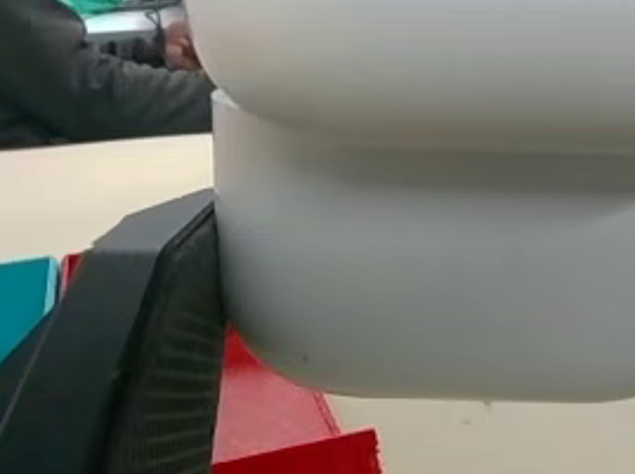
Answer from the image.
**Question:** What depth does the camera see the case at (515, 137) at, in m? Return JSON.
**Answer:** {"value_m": 0.075}

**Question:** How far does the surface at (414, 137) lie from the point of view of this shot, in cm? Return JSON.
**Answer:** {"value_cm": 7.6}

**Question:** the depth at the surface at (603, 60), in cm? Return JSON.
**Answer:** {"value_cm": 6.9}

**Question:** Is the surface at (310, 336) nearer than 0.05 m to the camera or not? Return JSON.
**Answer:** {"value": false}

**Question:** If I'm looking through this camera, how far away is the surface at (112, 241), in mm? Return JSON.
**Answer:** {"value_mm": 85}

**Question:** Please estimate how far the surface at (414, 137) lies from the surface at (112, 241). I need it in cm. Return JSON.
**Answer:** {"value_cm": 2.9}

